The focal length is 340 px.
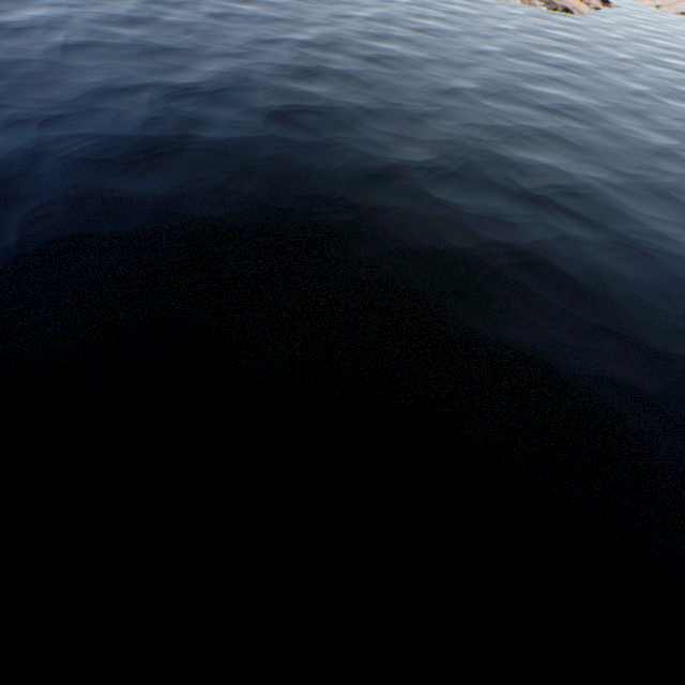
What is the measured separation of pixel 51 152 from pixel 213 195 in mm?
9481

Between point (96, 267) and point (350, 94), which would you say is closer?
point (96, 267)

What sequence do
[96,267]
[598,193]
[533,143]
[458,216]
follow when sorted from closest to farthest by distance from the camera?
1. [96,267]
2. [458,216]
3. [598,193]
4. [533,143]

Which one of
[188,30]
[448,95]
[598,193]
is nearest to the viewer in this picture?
[598,193]

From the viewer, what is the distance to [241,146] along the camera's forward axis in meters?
22.0

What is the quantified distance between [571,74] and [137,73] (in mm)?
51430

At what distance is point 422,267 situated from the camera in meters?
16.8

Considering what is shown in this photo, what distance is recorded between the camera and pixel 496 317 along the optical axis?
50.4 ft

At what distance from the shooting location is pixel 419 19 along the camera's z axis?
54375 mm

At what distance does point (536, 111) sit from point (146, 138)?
116 ft

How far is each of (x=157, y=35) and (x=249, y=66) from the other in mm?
10993

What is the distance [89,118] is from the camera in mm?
21812

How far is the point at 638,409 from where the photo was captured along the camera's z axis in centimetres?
1323

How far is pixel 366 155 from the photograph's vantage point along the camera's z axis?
23391mm

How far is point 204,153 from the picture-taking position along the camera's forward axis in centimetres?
2095

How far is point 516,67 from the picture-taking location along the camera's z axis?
142 ft

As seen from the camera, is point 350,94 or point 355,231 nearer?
point 355,231

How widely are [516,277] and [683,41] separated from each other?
11079 cm

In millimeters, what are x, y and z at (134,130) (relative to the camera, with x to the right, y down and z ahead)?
(-13087, -13356, 21531)

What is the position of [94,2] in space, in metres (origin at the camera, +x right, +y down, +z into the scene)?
(-27.29, -37.42, 37.72)

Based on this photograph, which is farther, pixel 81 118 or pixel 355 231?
pixel 81 118

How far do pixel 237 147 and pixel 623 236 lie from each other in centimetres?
2481

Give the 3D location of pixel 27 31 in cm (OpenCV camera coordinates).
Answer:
(-2745, -2708, 2983)
